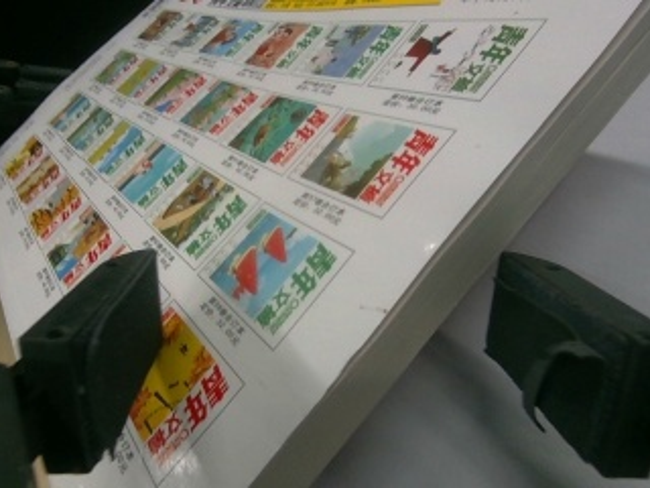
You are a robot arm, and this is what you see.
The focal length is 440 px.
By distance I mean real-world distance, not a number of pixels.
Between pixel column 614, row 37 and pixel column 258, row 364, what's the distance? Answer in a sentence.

It comes to 9.4 cm.

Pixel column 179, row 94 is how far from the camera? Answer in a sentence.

The camera is 16.5 cm from pixel column 179, row 94.

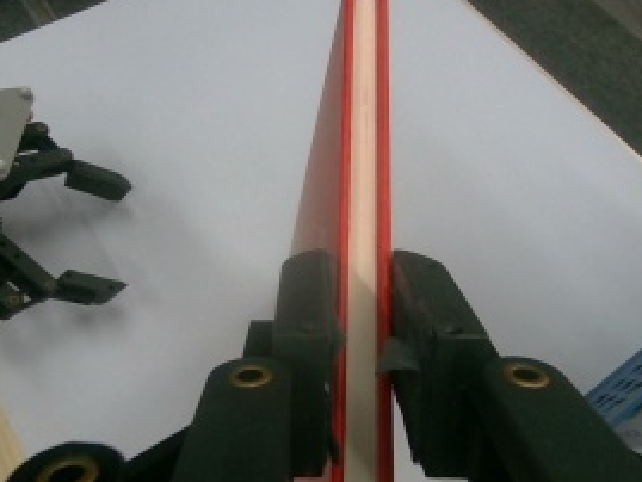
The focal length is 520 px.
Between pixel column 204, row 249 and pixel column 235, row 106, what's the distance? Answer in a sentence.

It comes to 13.2 cm.

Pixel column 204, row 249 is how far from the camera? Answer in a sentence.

The camera is 37.4 cm from pixel column 204, row 249.

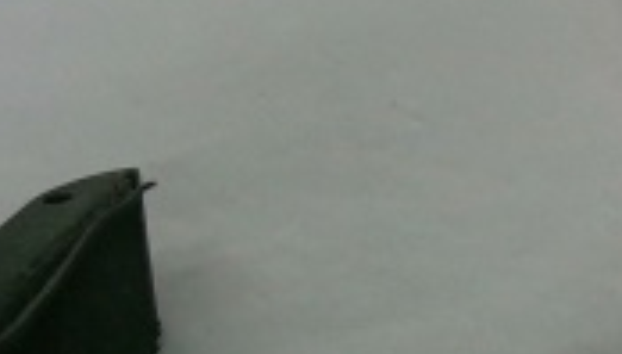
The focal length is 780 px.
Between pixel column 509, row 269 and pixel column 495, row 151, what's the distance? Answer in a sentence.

It comes to 1.8 cm.

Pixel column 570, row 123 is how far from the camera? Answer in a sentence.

The camera is 11.1 cm from pixel column 570, row 123.

